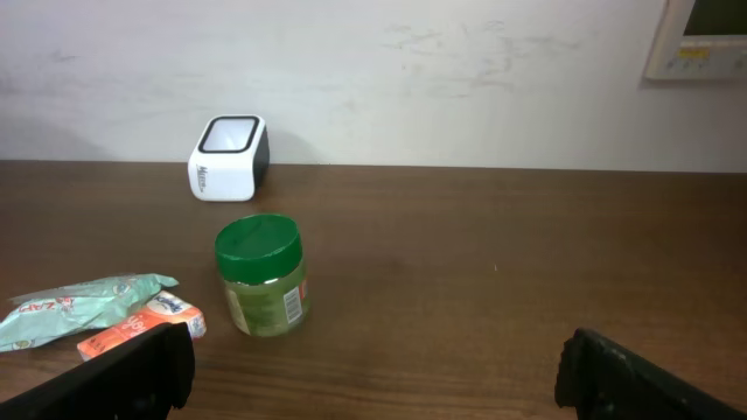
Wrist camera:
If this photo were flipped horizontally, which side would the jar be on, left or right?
right
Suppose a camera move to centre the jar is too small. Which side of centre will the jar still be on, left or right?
left
